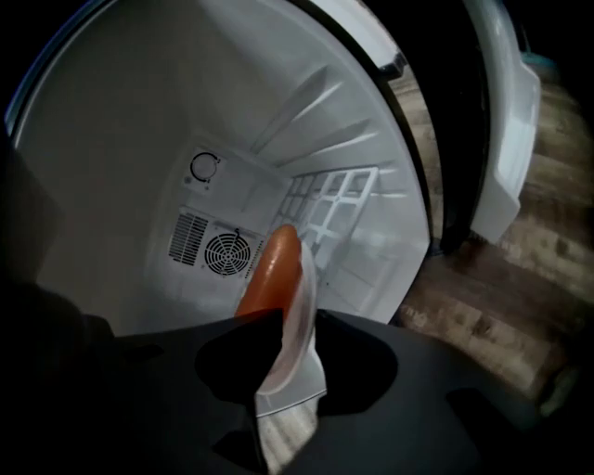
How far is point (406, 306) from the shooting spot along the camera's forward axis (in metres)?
0.238

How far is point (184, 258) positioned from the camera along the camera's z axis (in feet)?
0.638

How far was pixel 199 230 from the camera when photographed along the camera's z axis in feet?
0.639

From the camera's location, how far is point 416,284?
0.236 metres

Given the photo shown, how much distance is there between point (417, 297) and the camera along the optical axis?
0.749ft

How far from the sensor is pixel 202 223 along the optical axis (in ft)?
0.639

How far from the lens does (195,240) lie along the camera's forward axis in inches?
7.72

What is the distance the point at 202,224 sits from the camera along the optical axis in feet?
0.642

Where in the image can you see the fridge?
(120, 140)
